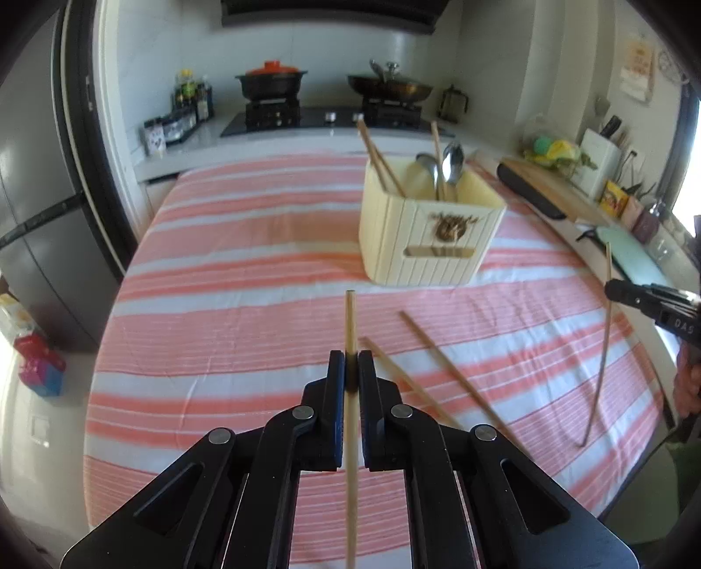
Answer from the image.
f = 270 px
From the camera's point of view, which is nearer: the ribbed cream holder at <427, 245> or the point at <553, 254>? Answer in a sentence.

From the camera's viewpoint, the closer of the ribbed cream holder at <427, 245> and the point at <553, 254> is the ribbed cream holder at <427, 245>.

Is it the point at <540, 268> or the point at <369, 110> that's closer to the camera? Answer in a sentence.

In this photo, of the point at <540, 268> and the point at <369, 110>, the one closer to the camera is the point at <540, 268>.

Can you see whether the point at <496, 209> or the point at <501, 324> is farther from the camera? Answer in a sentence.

Between the point at <496, 209> and the point at <501, 324>, the greater distance from the camera belongs to the point at <501, 324>.

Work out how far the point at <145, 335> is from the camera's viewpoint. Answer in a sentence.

Seen from the camera, the point at <145, 335> lies at a depth of 25.4 centimetres.

